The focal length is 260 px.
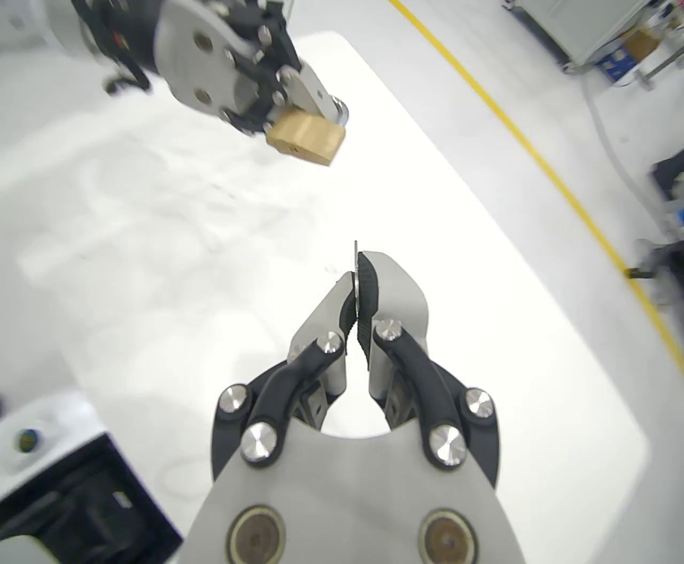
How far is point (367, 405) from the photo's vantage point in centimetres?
30.9

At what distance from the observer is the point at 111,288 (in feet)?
0.914

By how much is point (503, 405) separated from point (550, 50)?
334.3cm

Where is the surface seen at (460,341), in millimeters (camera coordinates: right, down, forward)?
(161, 101, 360)

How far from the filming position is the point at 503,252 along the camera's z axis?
0.421 metres

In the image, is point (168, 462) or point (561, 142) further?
point (561, 142)

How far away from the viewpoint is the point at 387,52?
1574 mm

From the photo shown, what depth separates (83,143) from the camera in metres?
0.310

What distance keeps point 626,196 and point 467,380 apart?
2.574 meters

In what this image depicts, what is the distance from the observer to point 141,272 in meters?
0.291

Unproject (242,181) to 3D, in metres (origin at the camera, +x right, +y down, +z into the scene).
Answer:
(-0.146, -0.123, 0.348)

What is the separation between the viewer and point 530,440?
1.146ft

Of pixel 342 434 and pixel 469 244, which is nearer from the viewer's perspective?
pixel 342 434

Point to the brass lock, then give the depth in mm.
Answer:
[306, 136], 158 mm

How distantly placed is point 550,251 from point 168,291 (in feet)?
5.930

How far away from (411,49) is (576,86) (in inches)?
66.71

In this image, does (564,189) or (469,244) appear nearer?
(469,244)

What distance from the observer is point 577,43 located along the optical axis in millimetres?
2017

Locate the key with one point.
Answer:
[356,258]
